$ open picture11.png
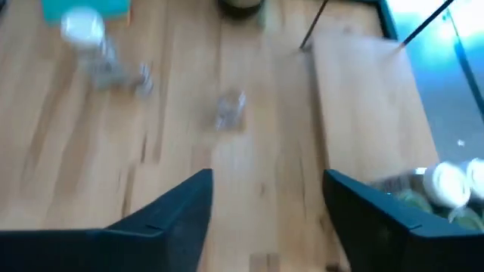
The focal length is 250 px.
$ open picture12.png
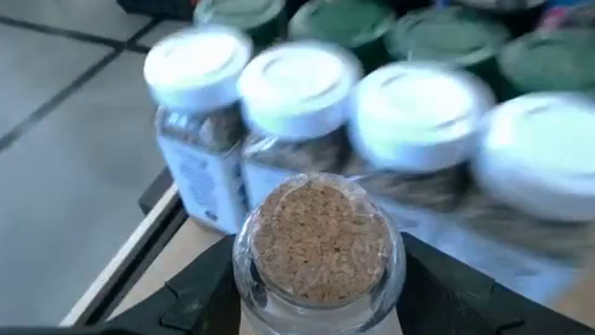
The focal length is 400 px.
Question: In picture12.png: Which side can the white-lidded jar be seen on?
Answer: right

